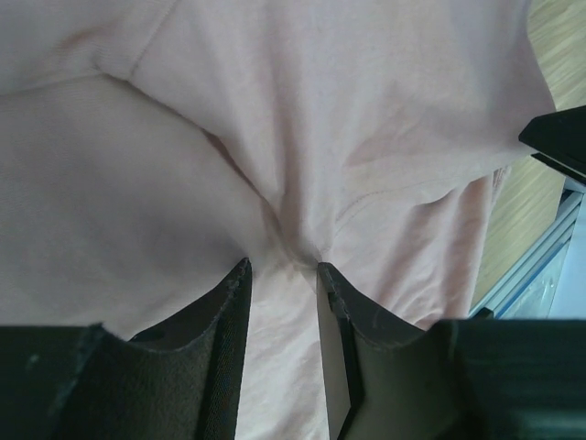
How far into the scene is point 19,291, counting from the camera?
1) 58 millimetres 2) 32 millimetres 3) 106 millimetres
3) 106 millimetres
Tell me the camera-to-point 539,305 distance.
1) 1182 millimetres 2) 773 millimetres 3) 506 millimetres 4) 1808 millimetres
3) 506 millimetres
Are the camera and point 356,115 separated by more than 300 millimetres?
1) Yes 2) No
2) No
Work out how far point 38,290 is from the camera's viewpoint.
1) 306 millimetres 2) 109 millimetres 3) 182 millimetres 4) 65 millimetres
2) 109 millimetres
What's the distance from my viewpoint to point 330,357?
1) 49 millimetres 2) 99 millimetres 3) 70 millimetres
2) 99 millimetres
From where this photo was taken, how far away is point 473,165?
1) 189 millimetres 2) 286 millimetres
1) 189 millimetres
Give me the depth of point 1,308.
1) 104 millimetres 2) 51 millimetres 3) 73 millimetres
1) 104 millimetres
